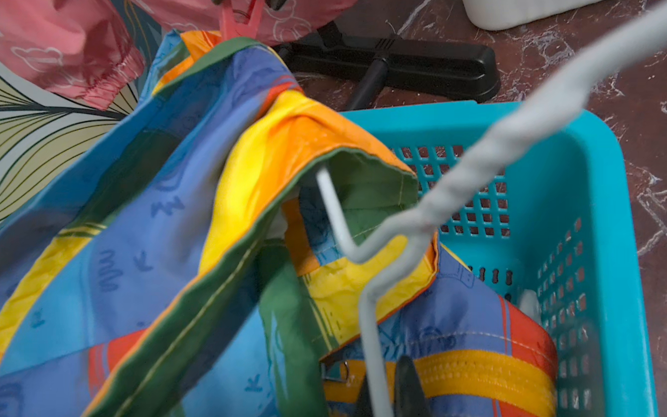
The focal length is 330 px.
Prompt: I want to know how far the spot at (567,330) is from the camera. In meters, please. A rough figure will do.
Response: About 0.14 m

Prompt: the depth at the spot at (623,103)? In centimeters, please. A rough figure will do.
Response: About 23 cm

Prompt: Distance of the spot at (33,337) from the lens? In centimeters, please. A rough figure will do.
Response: About 11 cm

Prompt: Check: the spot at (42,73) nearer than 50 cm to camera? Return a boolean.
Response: True

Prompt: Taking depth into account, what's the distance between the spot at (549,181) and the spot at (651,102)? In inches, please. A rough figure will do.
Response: About 6 in

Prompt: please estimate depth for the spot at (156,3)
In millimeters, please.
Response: About 321 mm

